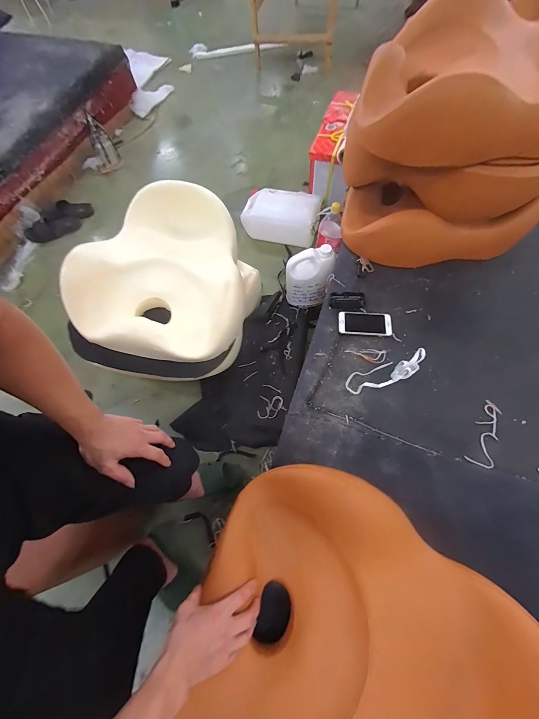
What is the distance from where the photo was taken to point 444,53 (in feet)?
2.760

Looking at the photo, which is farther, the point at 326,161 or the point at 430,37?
the point at 326,161

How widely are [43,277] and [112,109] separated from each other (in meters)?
1.403

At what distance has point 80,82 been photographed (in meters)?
1.842

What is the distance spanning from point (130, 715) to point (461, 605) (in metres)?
0.521

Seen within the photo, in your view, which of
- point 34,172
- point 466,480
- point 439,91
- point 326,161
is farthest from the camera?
point 34,172

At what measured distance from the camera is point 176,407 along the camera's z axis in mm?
1146

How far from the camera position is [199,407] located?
113.3 cm

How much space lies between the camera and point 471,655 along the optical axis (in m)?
0.483

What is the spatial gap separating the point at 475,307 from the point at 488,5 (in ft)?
2.605

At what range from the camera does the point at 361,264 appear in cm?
98.4

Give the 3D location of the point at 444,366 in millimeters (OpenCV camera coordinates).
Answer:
(491, 19, 826)

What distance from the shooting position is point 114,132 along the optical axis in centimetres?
205.8

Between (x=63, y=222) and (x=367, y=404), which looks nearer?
(x=367, y=404)

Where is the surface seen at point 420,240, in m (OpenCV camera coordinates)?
(0.457, -0.361, 0.890)

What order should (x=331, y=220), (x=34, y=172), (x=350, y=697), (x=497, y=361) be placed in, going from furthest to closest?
(x=34, y=172), (x=331, y=220), (x=497, y=361), (x=350, y=697)

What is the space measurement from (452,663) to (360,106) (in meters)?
1.213

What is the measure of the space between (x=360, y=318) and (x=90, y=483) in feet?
2.618

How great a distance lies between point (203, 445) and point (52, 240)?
1697 millimetres

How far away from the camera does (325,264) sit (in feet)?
3.595

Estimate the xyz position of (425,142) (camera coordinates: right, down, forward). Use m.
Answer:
(0.366, -0.508, 0.689)

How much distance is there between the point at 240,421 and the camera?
1.097 meters
